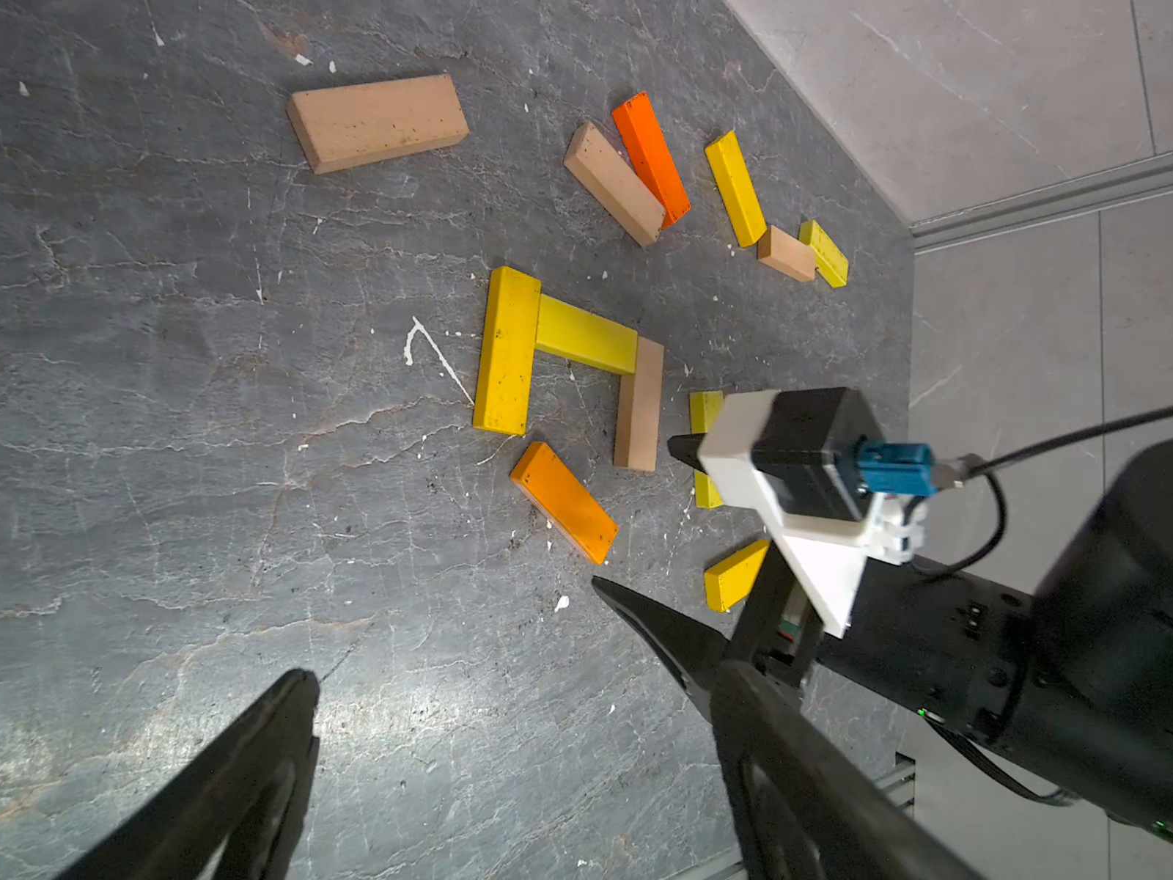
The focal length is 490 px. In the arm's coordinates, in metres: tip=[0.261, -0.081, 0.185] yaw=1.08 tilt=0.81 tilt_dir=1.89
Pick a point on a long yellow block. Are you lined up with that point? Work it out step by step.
Long yellow block: at (512, 309)
Going straight down, the gripper lands at: (308, 561)
Offset right in the picture ~ 0.104 m
Offset up in the picture ~ 0.127 m
Picture right, in the arm's axes = (cos(yaw), sin(yaw)) = (cos(1.08), sin(1.08)) = (0.471, 0.882)
Picture up, in the arm's axes = (-sin(yaw), cos(yaw)) = (-0.882, 0.471)
Move = offset right * picture right + offset up * picture up = 0.104 * (0.471, 0.882) + 0.127 * (-0.882, 0.471) = (-0.063, 0.152) m
Goal = tip + move = (0.261, -0.081) + (-0.063, 0.152) = (0.198, 0.071) m
Distance to move = sqrt((-0.063)**2 + 0.152**2) = 0.165 m
Lined up (within 0.02 m)? 0.165 >= 0.02, so no
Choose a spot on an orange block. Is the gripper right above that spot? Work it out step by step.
Orange block: at (546, 481)
Going straight down, the gripper lands at: (308, 561)
Offset right in the picture ~ 0.134 m
Offset up in the picture ~ 0.033 m
Picture right, in the arm's axes = (cos(yaw), sin(yaw)) = (cos(1.08), sin(1.08)) = (0.471, 0.882)
Picture up, in the arm's axes = (-sin(yaw), cos(yaw)) = (-0.882, 0.471)
Move = offset right * picture right + offset up * picture up = 0.134 * (0.471, 0.882) + 0.033 * (-0.882, 0.471) = (0.034, 0.134) m
Goal = tip + move = (0.261, -0.081) + (0.034, 0.134) = (0.295, 0.053) m
Distance to move = sqrt(0.034**2 + 0.134**2) = 0.138 m
Lined up (within 0.02 m)? 0.138 >= 0.02, so no
